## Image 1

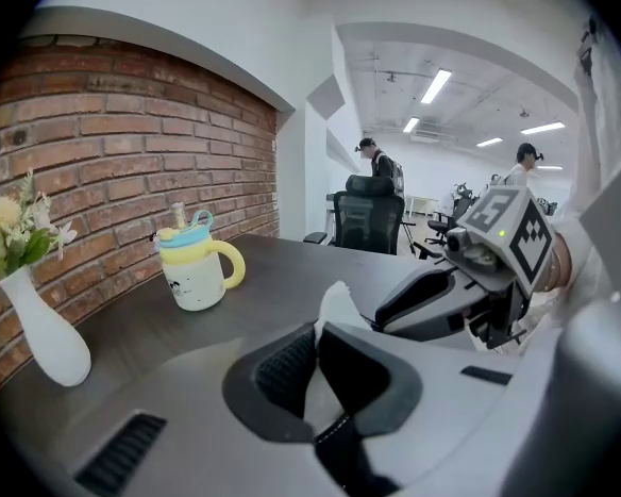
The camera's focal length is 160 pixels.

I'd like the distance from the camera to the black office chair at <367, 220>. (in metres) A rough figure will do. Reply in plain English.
The camera sees the black office chair at <367, 220> at a depth of 1.14 m.
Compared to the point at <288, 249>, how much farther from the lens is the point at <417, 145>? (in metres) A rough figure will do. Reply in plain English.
How much farther the point at <417, 145> is than the point at <288, 249> from the camera: 3.49 m.
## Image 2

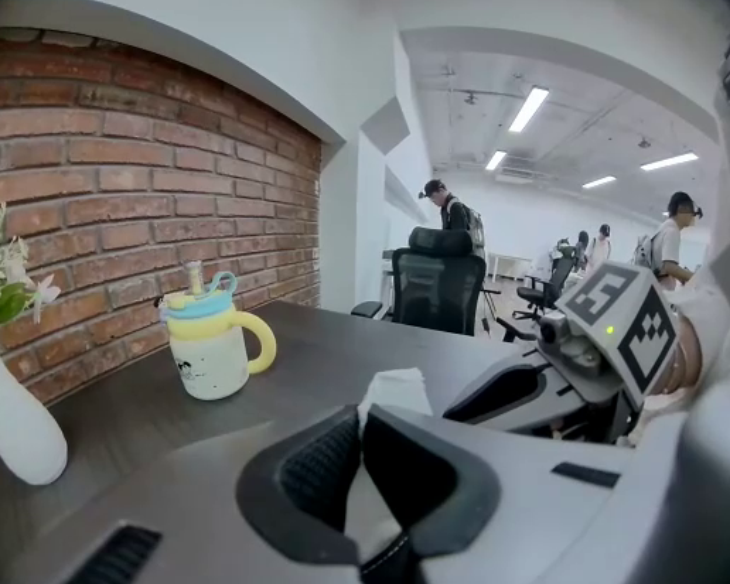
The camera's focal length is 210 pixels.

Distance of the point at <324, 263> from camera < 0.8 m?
No.
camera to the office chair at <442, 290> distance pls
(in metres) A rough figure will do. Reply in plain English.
The camera sees the office chair at <442, 290> at a depth of 1.16 m.
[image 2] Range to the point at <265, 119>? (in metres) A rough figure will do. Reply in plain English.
Seen from the camera, the point at <265, 119> lies at a depth of 0.58 m.
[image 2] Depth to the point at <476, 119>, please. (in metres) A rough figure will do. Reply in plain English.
The z-distance from the camera to the point at <476, 119> is 2.91 m.
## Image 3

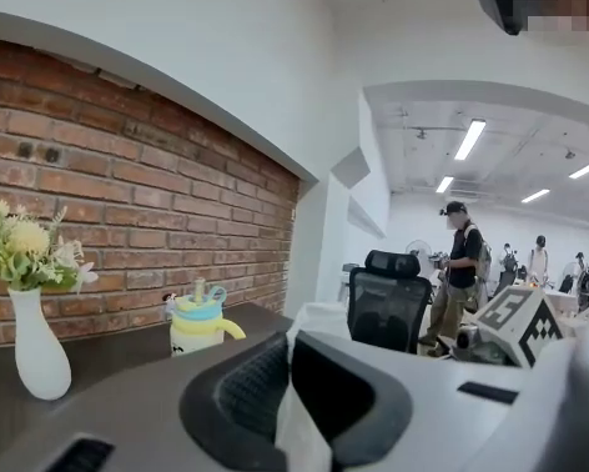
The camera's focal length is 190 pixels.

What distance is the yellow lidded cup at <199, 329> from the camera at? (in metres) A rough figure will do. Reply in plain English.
The distance between the lens and the yellow lidded cup at <199, 329> is 0.32 m.
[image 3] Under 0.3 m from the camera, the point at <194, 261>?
No.
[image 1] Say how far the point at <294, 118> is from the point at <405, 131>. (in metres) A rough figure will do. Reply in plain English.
Between the point at <294, 118> and the point at <405, 131>, the distance is 5.34 m.
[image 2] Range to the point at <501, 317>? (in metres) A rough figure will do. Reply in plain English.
The point at <501, 317> lies at roughly 0.80 m from the camera.
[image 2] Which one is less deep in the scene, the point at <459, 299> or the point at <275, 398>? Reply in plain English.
Of the point at <275, 398> and the point at <459, 299>, the one nearer the lens is the point at <275, 398>.
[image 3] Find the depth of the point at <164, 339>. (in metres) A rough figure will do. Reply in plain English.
Looking through the camera, the point at <164, 339> is about 0.42 m away.
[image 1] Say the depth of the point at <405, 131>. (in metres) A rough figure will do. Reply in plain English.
The camera's distance to the point at <405, 131> comes out to 3.97 m.
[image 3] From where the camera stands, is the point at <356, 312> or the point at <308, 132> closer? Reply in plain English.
The nearer to the camera, of the point at <356, 312> and the point at <308, 132>, is the point at <308, 132>.
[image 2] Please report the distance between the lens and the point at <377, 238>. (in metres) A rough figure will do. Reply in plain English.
The z-distance from the camera to the point at <377, 238> is 1.27 m.
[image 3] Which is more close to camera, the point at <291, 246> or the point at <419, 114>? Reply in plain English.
Of the point at <291, 246> and the point at <419, 114>, nearest the camera position is the point at <291, 246>.
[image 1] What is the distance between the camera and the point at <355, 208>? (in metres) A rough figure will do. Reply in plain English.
The point at <355, 208> appears at a camera distance of 1.16 m.
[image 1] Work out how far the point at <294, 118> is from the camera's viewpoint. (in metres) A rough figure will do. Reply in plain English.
Relative to the camera, the point at <294, 118> sits at a depth of 0.79 m.
